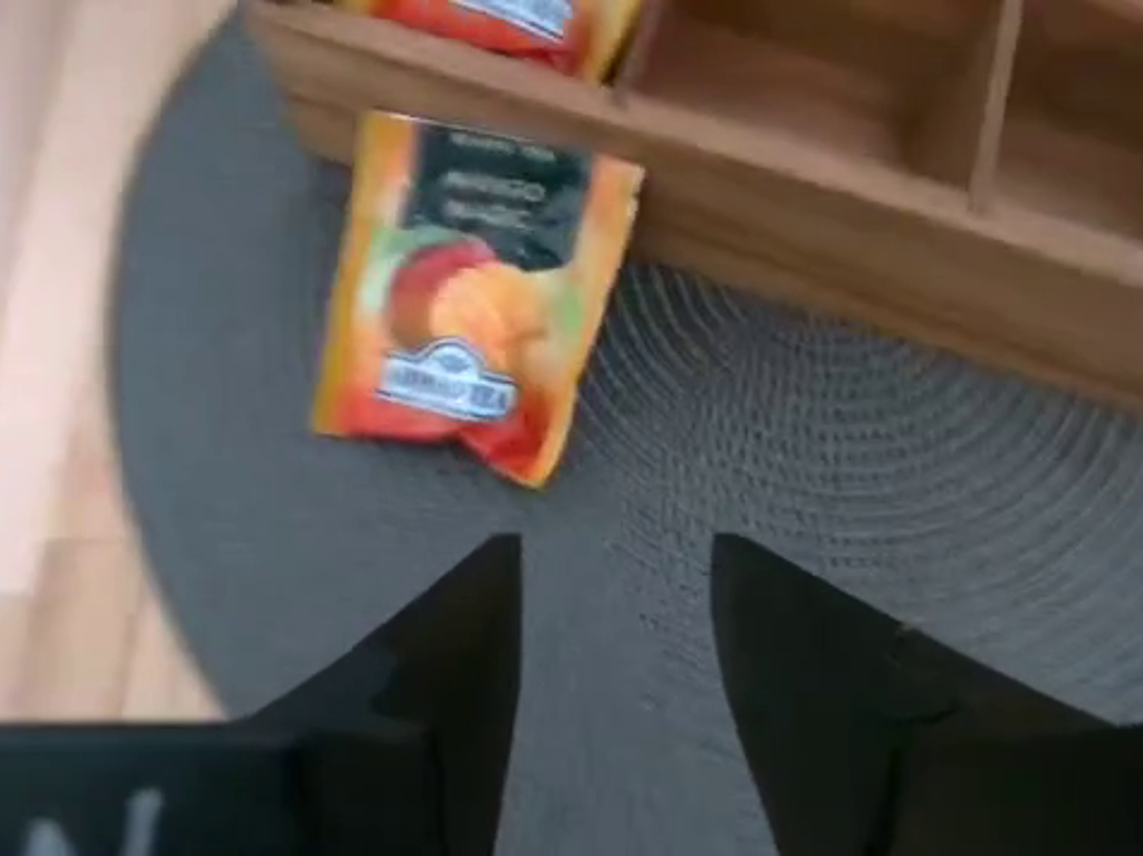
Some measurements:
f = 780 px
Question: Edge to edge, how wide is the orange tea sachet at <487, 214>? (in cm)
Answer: 6.3 centimetres, roughly.

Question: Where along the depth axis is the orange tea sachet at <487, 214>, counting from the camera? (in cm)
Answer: About 17.8 centimetres from the camera.

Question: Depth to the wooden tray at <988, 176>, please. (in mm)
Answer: About 161 millimetres.

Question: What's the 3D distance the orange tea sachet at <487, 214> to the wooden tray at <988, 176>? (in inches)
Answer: approx 4.2 inches

